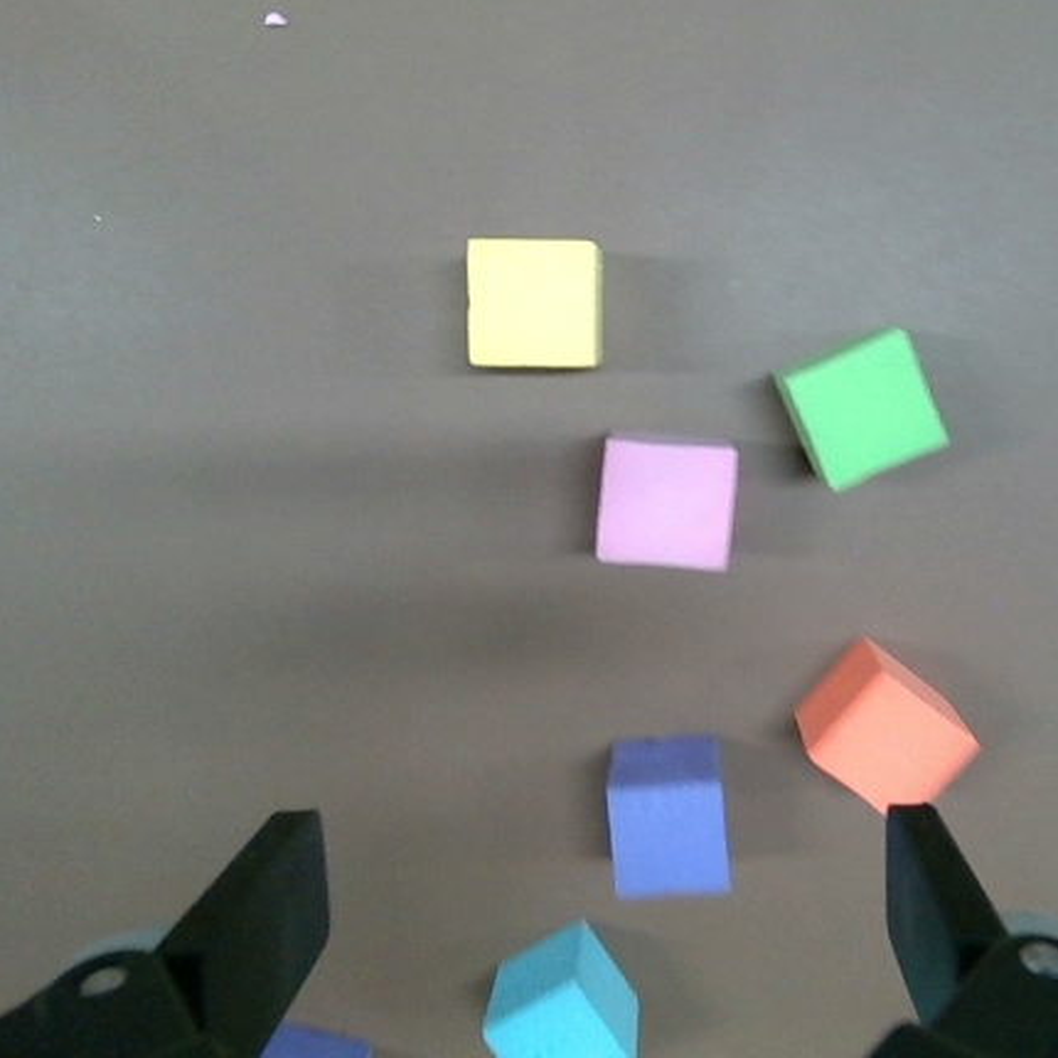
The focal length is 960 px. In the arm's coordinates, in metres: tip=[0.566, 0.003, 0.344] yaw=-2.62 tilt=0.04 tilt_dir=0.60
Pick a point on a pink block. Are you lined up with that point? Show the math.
Pink block: at (668, 493)
Spot straight below the gripper: (664, 523)
Error right in the picture: about 0.002 m
Error up in the picture: about 0.015 m
Picture right, in the arm's axes = (cos(yaw), sin(yaw)) = (cos(-2.62), sin(-2.62)) = (-0.867, -0.498)
Picture up, in the arm's axes = (-sin(yaw), cos(yaw)) = (0.498, -0.867)
Move = error right * picture right + error up * picture up = 0.002 * (-0.867, -0.498) + 0.015 * (0.498, -0.867) = (0.006, -0.014) m
New position = tip + move = (0.566, 0.003) + (0.006, -0.014) = (0.572, -0.011) m
Distance to move = sqrt(0.006^2 + (-0.014)^2) = 0.015 m
Lined up (within 0.02 m)? 0.015 < 0.02, so yes
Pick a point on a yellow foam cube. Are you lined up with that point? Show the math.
Yellow foam cube: at (535, 301)
Spot straight below the gripper: (664, 523)
Error right in the picture: about -0.058 m
Error up in the picture: about 0.105 m
Picture right, in the arm's axes = (cos(yaw), sin(yaw)) = (cos(-2.62), sin(-2.62)) = (-0.867, -0.498)
Picture up, in the arm's axes = (-sin(yaw), cos(yaw)) = (0.498, -0.867)
Move = error right * picture right + error up * picture up = -0.058 * (-0.867, -0.498) + 0.105 * (0.498, -0.867) = (0.103, -0.062) m
New position = tip + move = (0.566, 0.003) + (0.103, -0.062) = (0.669, -0.059) m
Distance to move = sqrt(0.103^2 + (-0.062)^2) = 0.120 m
Lined up (within 0.02 m)? 0.120 >= 0.02, so no
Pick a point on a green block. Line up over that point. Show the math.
Green block: at (857, 404)
Spot straight below the gripper: (664, 523)
Error right in the picture: about 0.091 m
Error up in the picture: about 0.056 m
Picture right, in the arm's axes = (cos(yaw), sin(yaw)) = (cos(-2.62), sin(-2.62)) = (-0.867, -0.498)
Picture up, in the arm's axes = (-sin(yaw), cos(yaw)) = (0.498, -0.867)
Move = error right * picture right + error up * picture up = 0.091 * (-0.867, -0.498) + 0.056 * (0.498, -0.867) = (-0.051, -0.094) m
New position = tip + move = (0.566, 0.003) + (-0.051, -0.094) = (0.515, -0.091) m
Distance to move = sqrt((-0.051)^2 + (-0.094)^2) = 0.107 m
Lined up to begin with (within 0.02 m)? 0.107 >= 0.02, so no
